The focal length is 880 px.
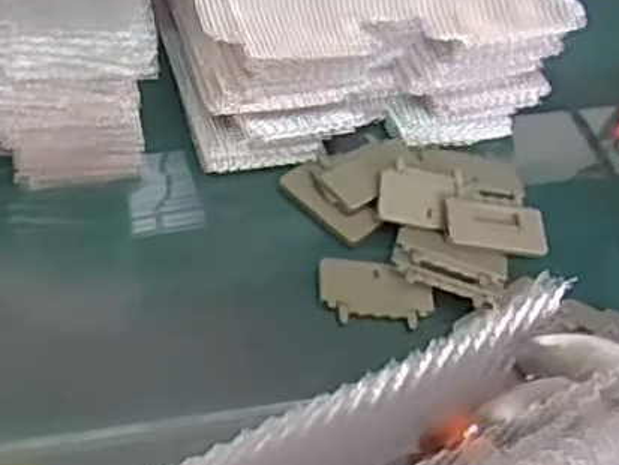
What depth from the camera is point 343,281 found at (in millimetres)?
685

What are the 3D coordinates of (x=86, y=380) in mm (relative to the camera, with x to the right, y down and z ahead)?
(-194, 128, 741)

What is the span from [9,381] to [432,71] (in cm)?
44.9

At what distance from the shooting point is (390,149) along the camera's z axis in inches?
29.14

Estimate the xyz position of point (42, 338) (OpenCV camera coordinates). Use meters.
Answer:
(-0.234, 0.092, 0.742)

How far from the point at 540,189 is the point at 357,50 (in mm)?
353

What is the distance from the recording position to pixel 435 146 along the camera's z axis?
0.789 metres

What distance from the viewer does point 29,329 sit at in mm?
742

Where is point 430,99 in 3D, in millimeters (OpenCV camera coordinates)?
(99, -112, 786)

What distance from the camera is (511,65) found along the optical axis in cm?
77.0

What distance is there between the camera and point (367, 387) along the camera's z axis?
31.7 centimetres

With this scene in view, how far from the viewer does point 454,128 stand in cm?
80.1

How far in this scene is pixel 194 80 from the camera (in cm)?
75.4

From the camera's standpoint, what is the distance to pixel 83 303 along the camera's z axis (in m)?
0.747

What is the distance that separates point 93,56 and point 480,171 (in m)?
0.343
